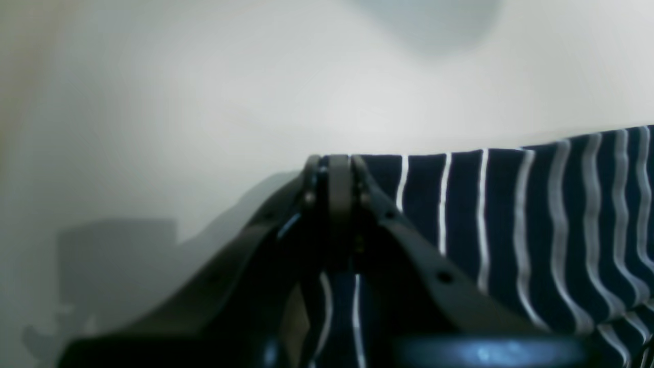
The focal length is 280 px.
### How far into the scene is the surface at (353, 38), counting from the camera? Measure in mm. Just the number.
130

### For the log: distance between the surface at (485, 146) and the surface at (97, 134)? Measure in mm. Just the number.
183

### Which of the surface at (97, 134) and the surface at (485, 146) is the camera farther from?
surface at (485, 146)

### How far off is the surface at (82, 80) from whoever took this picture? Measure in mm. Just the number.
113

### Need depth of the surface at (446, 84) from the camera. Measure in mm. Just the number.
140

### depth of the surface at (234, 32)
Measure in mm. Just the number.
121

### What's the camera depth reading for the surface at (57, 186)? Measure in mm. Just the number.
116

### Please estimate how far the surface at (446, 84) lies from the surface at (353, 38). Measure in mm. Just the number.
52

